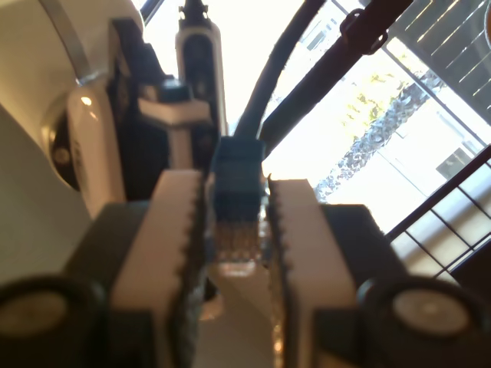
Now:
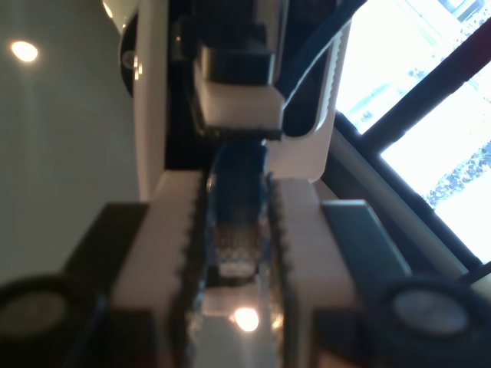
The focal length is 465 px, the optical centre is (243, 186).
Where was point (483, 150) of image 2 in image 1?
[336, 165]
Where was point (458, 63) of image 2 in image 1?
[307, 89]
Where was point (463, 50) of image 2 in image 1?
[310, 77]
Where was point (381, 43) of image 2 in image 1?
[240, 72]
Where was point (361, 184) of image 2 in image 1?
hidden
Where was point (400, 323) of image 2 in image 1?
on the gripper
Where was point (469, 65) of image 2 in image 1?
[317, 91]
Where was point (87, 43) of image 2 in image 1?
out of view
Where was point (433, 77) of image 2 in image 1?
[287, 103]
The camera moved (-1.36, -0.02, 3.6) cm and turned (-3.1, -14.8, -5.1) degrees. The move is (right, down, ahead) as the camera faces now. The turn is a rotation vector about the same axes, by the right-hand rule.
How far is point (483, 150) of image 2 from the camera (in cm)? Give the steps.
In image 1: (336, 165)
Lens distortion: small
With the camera's turn undone = (336, 165) rotated by (3.1, 14.8, 5.1) degrees = (474, 151)
Shift in x = 474 − 483 = -9 px, too small to triangulate
Depth by eye ≈ 257.4 cm
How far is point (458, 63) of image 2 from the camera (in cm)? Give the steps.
In image 1: (307, 89)
Lens distortion: small
With the camera's turn undone = (307, 89) rotated by (3.1, 14.8, 5.1) degrees = (449, 66)
Shift in x = 449 − 458 = -9 px, too small to triangulate
Depth by eye ≈ 217.9 cm
